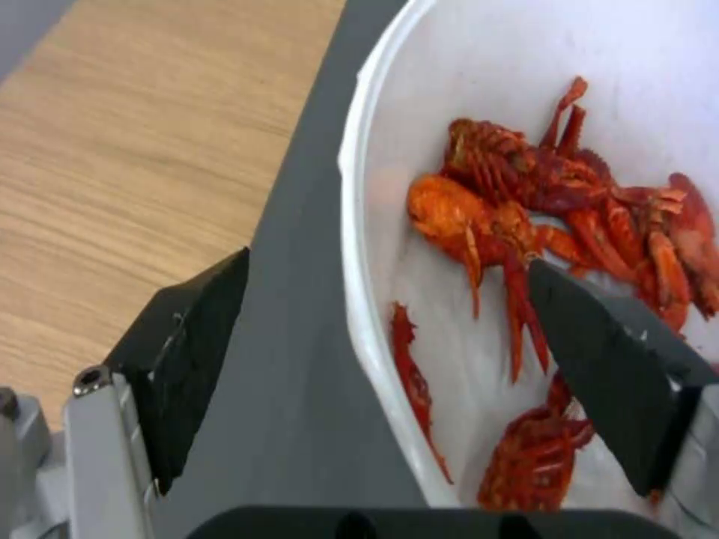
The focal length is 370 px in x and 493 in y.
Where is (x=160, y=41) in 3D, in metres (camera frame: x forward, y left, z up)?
(0.288, 0.155, 0.136)

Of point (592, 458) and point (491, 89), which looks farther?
point (491, 89)

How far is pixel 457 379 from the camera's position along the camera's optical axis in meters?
0.188

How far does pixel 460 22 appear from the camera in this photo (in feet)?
0.578

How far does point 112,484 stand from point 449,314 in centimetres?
16.6

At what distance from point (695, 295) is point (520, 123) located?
10.9 cm

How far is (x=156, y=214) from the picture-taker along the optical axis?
227mm

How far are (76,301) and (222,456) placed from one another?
111mm

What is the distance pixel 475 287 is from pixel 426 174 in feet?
0.174

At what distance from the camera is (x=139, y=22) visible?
11.62 inches

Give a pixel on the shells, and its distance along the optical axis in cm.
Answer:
[556,198], 19.7 cm

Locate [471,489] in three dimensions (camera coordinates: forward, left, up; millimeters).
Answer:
(168, -54, -77)

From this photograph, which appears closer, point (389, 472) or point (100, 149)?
point (389, 472)

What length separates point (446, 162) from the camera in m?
0.205

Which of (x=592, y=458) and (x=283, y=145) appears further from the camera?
(x=283, y=145)

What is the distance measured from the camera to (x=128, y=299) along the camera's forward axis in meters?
0.206

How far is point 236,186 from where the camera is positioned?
0.781 feet

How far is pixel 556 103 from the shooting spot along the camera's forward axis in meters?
0.211

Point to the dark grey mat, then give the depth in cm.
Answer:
(300,315), 20.5 cm
